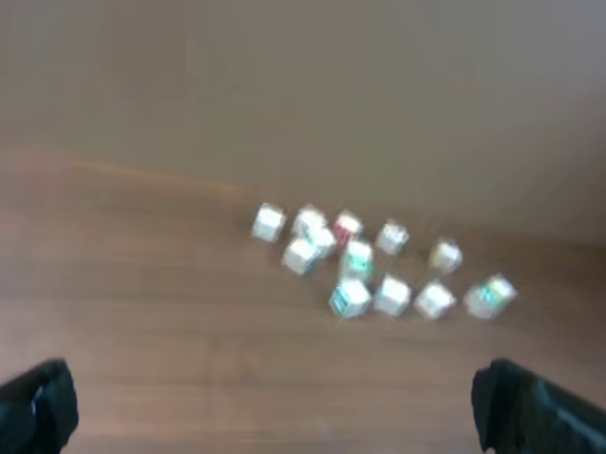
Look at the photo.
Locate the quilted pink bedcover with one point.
I'd need a view that shows the quilted pink bedcover, and this one doesn't.
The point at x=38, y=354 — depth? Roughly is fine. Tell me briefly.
The point at x=38, y=354 is at a depth of 14 in.
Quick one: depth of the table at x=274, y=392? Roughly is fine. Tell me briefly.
The table at x=274, y=392 lies at roughly 16 in from the camera.
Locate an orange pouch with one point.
The camera can't see the orange pouch from here.
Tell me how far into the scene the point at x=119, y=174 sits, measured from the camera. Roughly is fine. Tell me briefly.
The camera sees the point at x=119, y=174 at a depth of 22 in.
